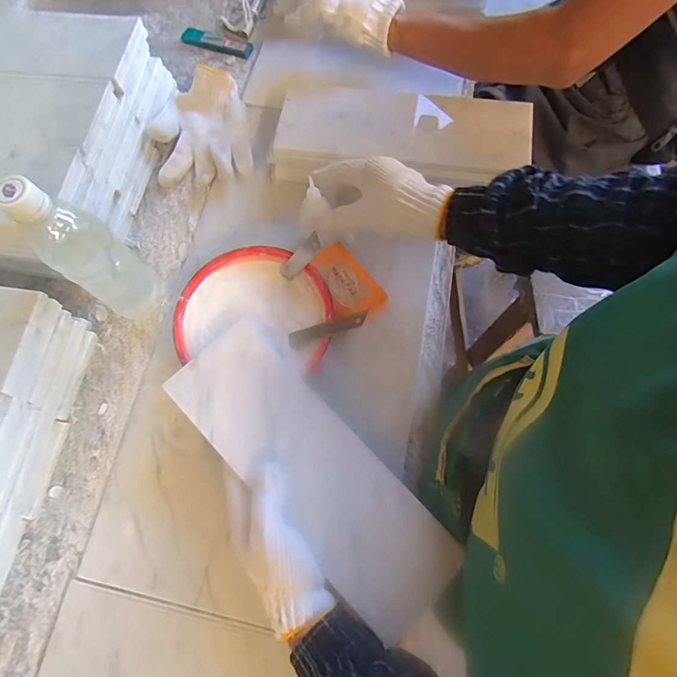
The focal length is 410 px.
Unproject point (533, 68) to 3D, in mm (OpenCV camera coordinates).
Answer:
(209, -290, 436)

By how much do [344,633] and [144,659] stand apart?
20.7 cm

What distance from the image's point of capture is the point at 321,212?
0.442 m

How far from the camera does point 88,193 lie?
0.461 meters

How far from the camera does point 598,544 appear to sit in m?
0.191

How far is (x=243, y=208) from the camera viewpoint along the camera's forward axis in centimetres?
52.1

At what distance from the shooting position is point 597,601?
0.592 feet

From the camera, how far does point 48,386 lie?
0.429 m

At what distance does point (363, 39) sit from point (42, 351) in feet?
1.701

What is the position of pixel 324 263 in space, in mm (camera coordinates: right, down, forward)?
(-16, -85, 461)

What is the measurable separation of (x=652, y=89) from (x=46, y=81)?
2.545 ft

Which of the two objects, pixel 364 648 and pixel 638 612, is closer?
pixel 638 612

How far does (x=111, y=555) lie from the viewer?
0.407 meters

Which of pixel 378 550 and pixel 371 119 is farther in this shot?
pixel 371 119

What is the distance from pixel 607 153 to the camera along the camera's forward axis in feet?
1.995

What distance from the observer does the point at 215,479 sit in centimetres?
43.2

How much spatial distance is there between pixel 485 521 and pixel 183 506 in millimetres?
306

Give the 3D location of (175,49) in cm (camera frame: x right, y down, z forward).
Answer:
(-24.8, -44.1, 62.0)

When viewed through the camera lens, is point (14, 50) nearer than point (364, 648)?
No

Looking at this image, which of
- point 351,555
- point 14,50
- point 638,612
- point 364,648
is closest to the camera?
point 638,612

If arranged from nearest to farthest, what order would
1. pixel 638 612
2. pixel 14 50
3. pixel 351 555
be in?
pixel 638 612, pixel 351 555, pixel 14 50

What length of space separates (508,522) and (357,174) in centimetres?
34.1

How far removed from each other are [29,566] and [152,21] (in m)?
0.773
